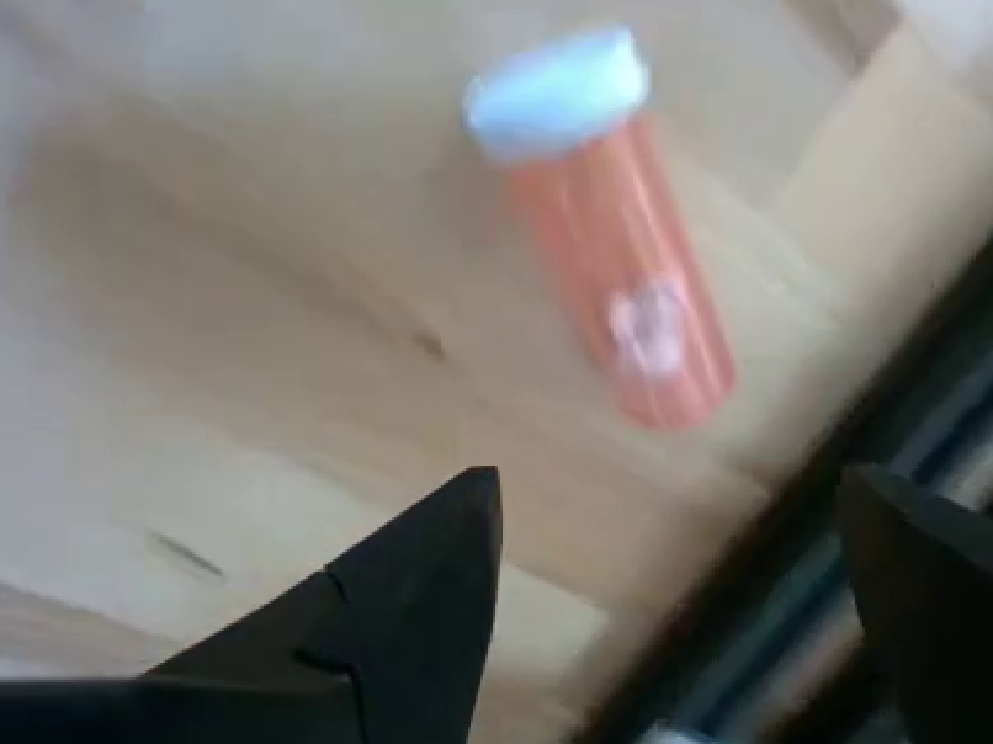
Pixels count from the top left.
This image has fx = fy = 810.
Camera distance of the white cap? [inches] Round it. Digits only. 5
